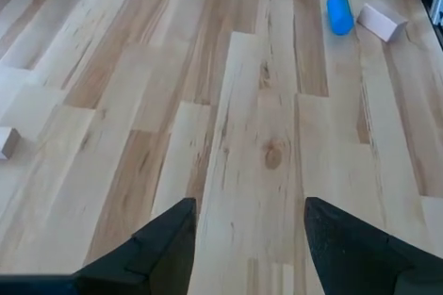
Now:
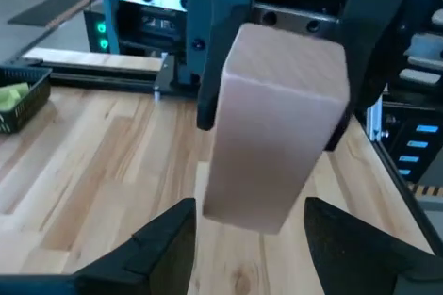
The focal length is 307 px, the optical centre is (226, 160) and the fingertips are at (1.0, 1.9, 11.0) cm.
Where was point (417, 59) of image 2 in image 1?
out of view
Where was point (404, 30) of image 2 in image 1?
out of view
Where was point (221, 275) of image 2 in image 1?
[252, 145]
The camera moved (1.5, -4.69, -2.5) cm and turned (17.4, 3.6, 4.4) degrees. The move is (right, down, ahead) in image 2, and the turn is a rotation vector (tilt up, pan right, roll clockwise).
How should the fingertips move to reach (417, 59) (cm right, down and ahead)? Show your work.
Same point in image 1: out of view, so can't triangulate
Depth by eye ≈ 14.9 cm
Right of the camera ≈ 9.4 cm
Down from the camera ≈ -5.0 cm
Offset = (right, down, depth) − fingertips = (9.4, -5.0, 14.9) − (1.0, 1.9, 11.0) = (8.4, -6.9, 3.9) cm
Between the fingers? no
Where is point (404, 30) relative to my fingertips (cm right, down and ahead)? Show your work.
Same point in image 1: out of view, so can't triangulate
Depth by eye ≈ 14.1 cm
Right of the camera ≈ 8.3 cm
Down from the camera ≈ -6.1 cm
Offset = (right, down, depth) − fingertips = (8.3, -6.1, 14.1) − (1.0, 1.9, 11.0) = (7.3, -8.0, 3.1) cm
Between the fingers? no
